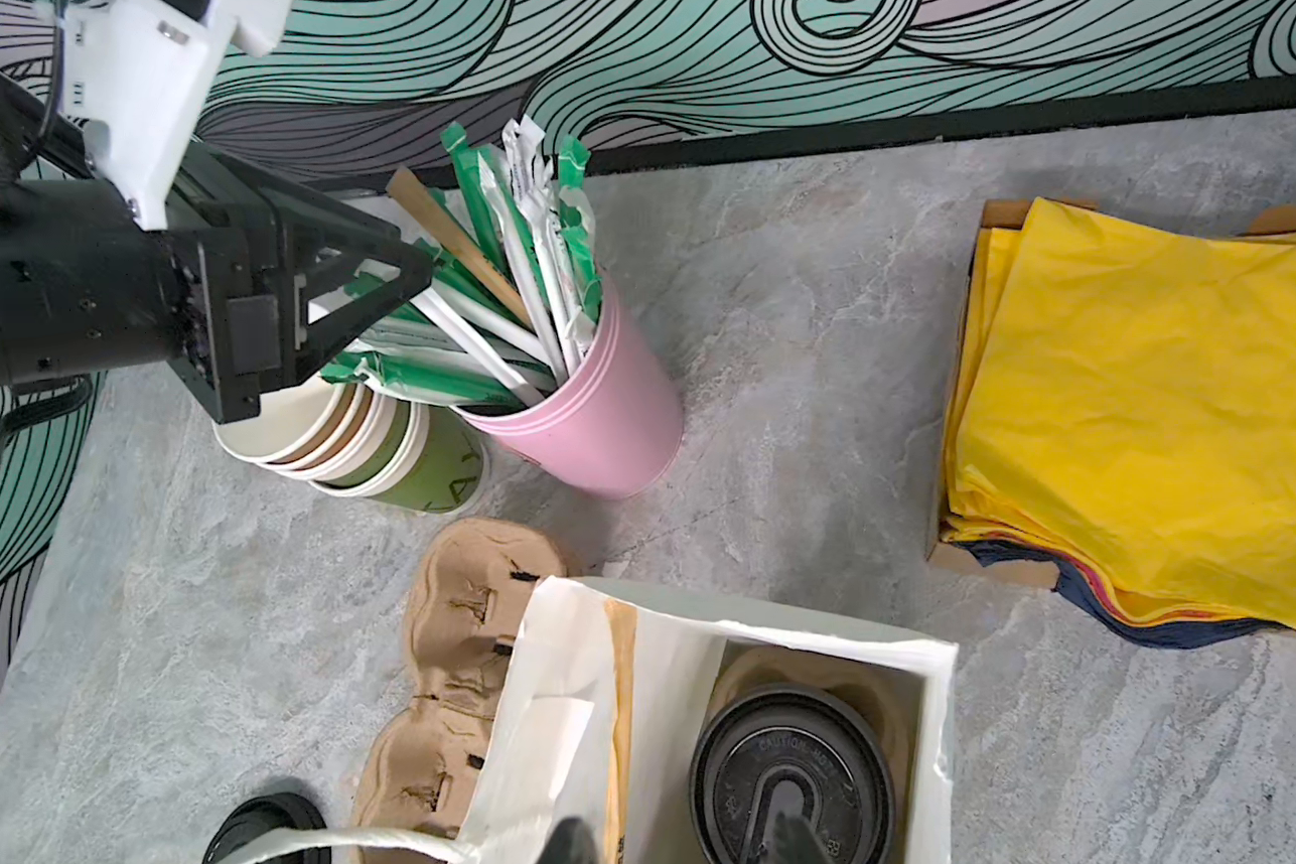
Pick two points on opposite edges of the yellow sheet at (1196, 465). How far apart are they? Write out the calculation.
Physical size: about 20.1 cm
Endpoints: (1185, 615), (1214, 242)
Size in the image = sqrt((1214 - 1185)^2 + (615 - 242)^2) = 374 px
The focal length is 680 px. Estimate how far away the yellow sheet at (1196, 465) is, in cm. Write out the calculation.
Depth = focal length * physical size / size in the image = 680 * 20.1 / 374 = 36.5 cm
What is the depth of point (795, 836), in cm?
8.9
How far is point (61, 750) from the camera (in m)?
0.556
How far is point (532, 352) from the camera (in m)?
0.385
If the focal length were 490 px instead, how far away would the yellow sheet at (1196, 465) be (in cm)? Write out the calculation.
Depth = focal length * physical size / size in the image = 490 * 20.1 / 374 = 26.3 cm
